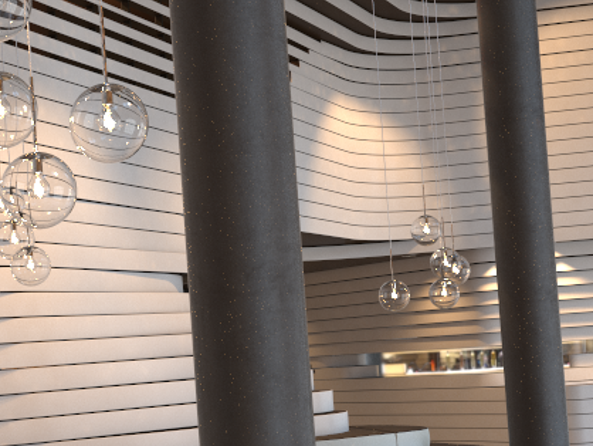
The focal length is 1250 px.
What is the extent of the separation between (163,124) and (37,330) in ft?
9.19

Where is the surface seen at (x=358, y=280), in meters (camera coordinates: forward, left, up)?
(18.07, -0.88, -0.83)

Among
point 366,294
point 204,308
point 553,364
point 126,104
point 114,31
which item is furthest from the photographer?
point 366,294

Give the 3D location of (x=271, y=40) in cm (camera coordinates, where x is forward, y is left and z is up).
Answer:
(401, 8, 57)

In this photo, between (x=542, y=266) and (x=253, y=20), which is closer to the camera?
(x=253, y=20)

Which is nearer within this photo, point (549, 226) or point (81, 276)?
point (549, 226)

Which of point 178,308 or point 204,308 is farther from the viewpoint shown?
point 178,308

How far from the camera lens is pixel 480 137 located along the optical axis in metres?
16.1

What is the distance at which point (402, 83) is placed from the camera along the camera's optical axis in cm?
1619

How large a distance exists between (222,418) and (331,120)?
11358mm

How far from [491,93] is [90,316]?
337 cm

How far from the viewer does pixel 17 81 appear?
2.72 m

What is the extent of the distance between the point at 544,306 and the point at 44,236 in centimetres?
359

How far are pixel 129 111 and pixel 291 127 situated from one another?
58.8 inches

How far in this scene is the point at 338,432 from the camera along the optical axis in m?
10.0

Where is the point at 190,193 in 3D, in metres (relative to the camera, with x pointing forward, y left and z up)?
(3.98, 0.34, 0.09)

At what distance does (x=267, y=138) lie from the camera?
3.95 meters

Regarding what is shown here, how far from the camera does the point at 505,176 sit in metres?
8.07

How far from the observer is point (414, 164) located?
16.1 m

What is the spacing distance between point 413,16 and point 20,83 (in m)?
13.4

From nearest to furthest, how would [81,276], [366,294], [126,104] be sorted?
[126,104] < [81,276] < [366,294]

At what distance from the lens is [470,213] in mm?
16007

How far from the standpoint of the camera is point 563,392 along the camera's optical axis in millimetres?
7986
